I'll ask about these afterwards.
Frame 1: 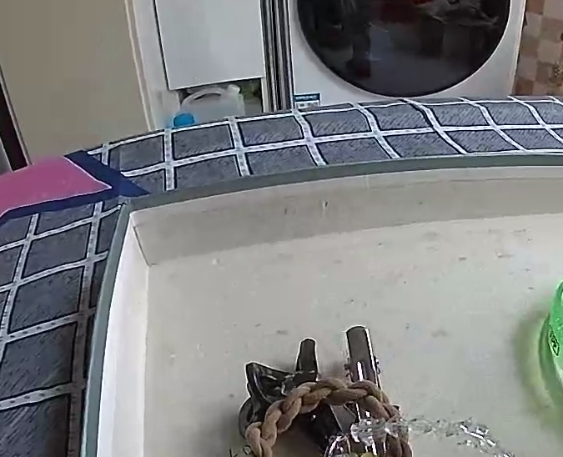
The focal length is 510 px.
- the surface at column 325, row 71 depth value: 1164 mm
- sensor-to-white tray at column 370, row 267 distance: 175 mm
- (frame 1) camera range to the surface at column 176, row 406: 135 mm
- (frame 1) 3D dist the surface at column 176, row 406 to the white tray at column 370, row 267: 81 mm
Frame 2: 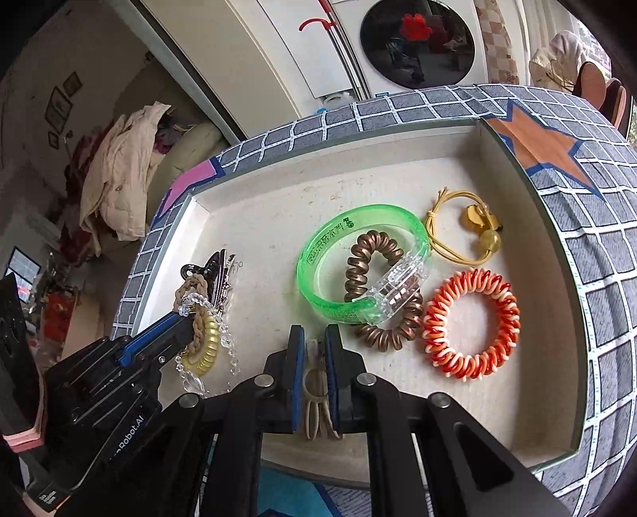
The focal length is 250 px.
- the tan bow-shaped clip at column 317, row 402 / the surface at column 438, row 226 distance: 125 mm
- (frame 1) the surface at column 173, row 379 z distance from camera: 143 mm
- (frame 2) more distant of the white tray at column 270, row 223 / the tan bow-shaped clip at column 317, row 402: The white tray
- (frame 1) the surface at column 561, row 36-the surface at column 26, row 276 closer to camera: The surface at column 26, row 276
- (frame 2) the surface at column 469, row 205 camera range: 127 mm
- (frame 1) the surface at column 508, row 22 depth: 1108 mm
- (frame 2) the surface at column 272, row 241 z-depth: 190 mm
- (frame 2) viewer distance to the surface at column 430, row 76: 717 mm
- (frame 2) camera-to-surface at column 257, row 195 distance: 229 mm
